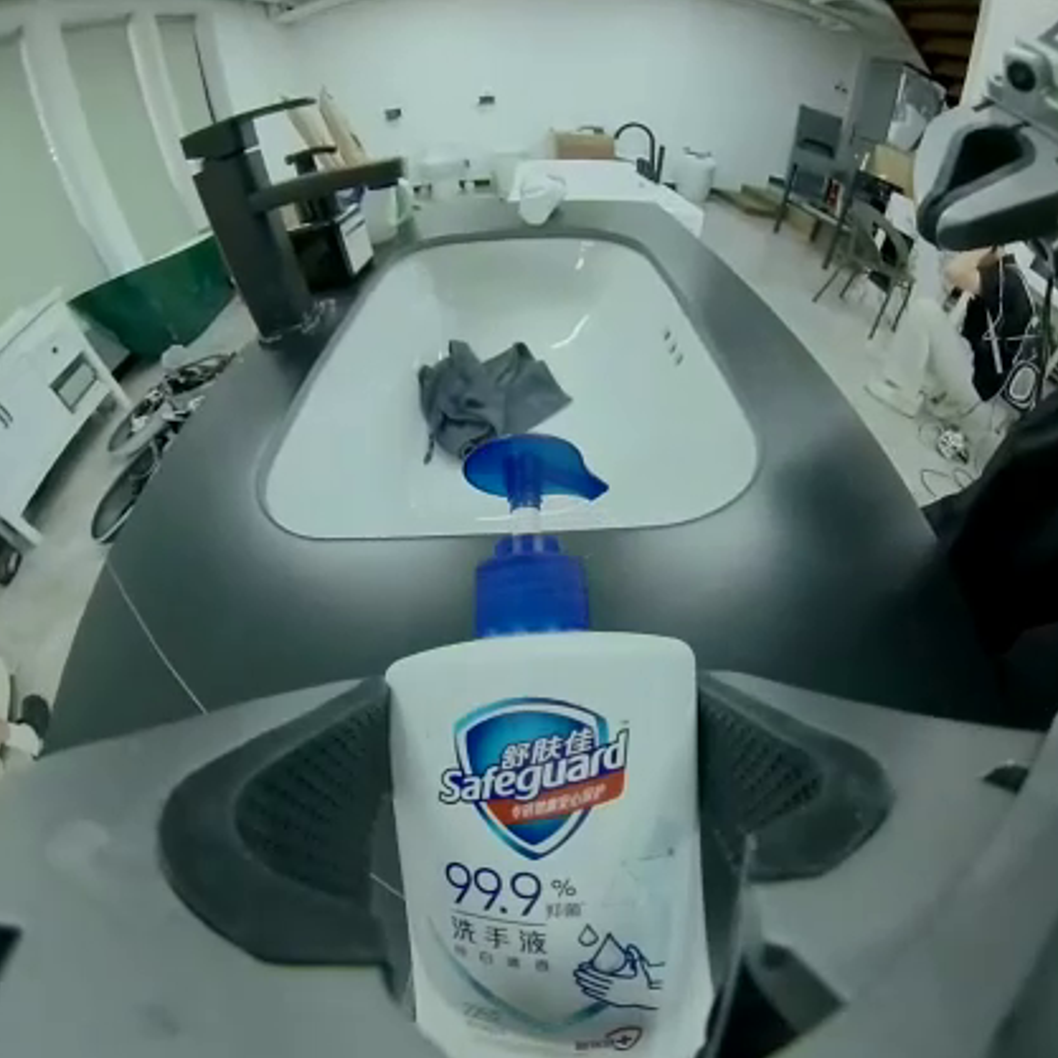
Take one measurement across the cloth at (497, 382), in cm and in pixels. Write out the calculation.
Actual span ~ 15.0 cm
Edge pixels: (425, 412), (545, 363)
Span in pixels = sqrt((545 - 425)**2 + (412 - 363)**2) = 130 px
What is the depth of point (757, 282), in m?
2.15
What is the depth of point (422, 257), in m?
0.43
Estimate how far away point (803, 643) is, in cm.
13.0
